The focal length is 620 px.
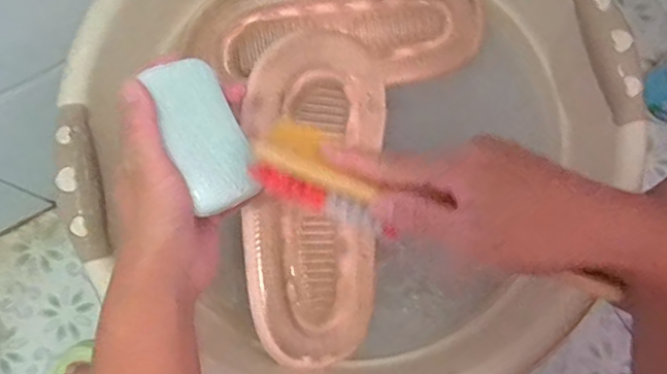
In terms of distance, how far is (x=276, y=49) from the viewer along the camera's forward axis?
0.495 metres

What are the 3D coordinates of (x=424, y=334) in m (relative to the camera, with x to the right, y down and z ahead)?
(0.075, 0.122, 0.516)

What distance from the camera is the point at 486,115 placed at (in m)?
0.555

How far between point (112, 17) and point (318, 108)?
0.565 ft

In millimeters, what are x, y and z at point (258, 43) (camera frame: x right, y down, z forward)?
(-66, -125, 545)

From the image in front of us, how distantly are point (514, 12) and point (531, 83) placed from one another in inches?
2.49

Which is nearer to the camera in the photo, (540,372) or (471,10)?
(471,10)

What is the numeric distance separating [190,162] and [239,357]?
0.581 feet

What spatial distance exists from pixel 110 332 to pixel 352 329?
0.676ft

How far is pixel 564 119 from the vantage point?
524 millimetres

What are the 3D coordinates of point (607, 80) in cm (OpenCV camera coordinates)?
(20.2, -7.8, 45.7)

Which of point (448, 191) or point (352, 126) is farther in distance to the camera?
point (352, 126)

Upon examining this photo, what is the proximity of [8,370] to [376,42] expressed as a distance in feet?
2.206

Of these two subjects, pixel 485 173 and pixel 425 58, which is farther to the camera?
pixel 425 58

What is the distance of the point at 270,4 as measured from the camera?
1.774 feet

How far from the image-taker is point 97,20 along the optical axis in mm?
472

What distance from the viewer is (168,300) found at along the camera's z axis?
0.331 m

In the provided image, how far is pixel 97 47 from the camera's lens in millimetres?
473

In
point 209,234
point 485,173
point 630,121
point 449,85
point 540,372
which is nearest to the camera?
point 485,173

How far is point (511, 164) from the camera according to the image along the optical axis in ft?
1.036

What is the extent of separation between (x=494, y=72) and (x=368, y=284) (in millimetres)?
221

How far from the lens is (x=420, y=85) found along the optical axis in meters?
0.550

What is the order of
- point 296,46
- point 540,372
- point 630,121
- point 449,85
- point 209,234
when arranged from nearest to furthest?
point 209,234 < point 630,121 < point 296,46 < point 449,85 < point 540,372
